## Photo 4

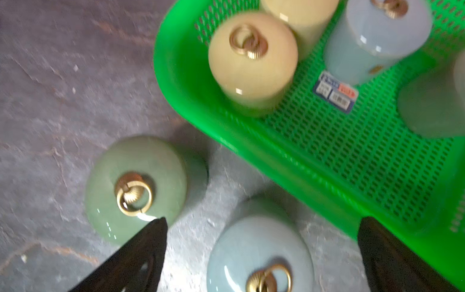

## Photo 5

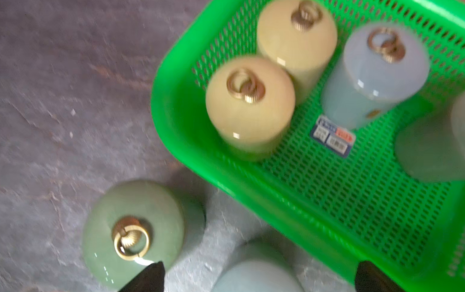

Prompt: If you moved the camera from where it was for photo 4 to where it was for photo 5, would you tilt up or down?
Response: Up

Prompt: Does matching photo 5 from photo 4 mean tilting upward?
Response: Yes

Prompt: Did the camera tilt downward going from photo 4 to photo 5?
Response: No

